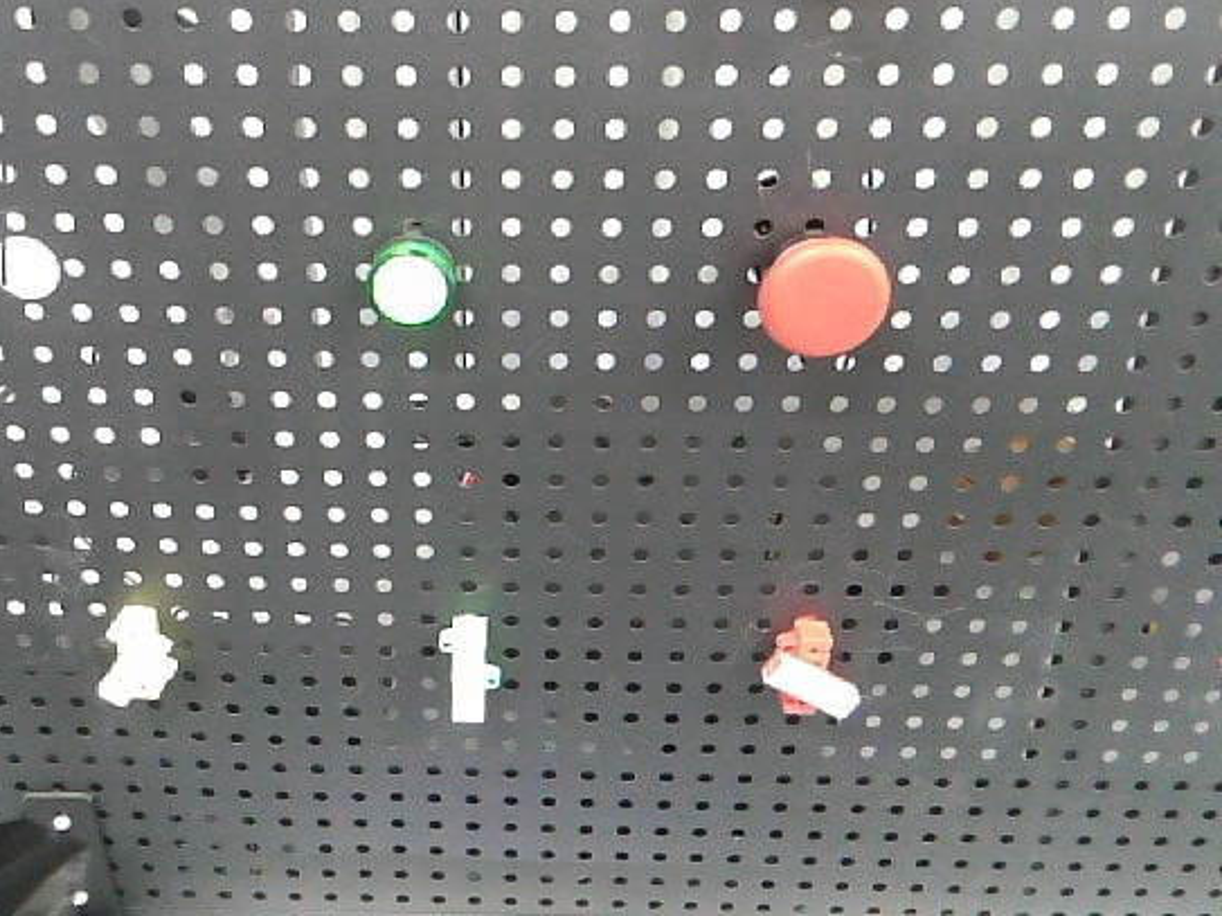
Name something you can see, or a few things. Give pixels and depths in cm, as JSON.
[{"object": "black perforated pegboard panel", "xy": [361, 374], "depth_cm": 37.5}, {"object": "green illuminated push button", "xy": [412, 282], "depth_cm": 34.5}]
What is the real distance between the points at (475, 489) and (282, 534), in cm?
7.4
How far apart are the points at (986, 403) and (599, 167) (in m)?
0.16
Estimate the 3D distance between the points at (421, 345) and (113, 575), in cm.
15.6
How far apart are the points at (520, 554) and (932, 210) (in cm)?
18.3
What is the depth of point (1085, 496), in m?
0.39
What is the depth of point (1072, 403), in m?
0.38
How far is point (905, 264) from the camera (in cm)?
35.3
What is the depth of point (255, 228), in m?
0.35
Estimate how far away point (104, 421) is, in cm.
38.9
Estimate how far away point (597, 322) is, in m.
0.36
